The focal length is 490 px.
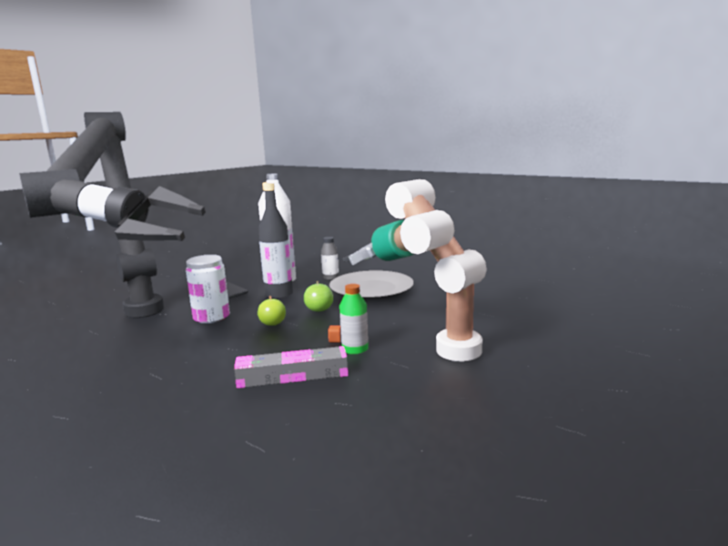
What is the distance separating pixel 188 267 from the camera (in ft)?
3.698

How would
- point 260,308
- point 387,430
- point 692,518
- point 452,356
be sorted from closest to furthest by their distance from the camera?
point 692,518 → point 387,430 → point 452,356 → point 260,308

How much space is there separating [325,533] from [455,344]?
1.497ft

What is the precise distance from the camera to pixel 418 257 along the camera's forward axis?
1.650m

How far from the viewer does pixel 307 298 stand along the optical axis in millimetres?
1178

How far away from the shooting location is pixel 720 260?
1.486m

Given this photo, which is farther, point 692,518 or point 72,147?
point 72,147

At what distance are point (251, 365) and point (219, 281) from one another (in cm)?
34.9

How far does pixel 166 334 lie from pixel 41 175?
44.9 centimetres

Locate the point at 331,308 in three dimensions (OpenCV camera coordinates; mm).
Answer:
(-81, 88, 1224)

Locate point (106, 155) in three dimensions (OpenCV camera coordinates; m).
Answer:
(-0.615, -0.281, 1.167)

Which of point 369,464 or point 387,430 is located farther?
point 387,430

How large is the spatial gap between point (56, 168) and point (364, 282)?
2.632 feet

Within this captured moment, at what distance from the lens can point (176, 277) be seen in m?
1.540

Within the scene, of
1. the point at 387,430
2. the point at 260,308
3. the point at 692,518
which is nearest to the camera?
the point at 692,518

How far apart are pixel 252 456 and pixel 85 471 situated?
0.223 metres

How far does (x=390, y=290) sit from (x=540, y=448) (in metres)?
0.699

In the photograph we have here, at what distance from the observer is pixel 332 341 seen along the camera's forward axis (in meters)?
1.022

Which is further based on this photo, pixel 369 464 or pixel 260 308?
pixel 260 308

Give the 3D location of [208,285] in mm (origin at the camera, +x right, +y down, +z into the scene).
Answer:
(-358, 28, 1128)

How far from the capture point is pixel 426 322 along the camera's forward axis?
1.111 m

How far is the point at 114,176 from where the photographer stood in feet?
3.846

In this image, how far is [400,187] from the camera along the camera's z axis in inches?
36.33
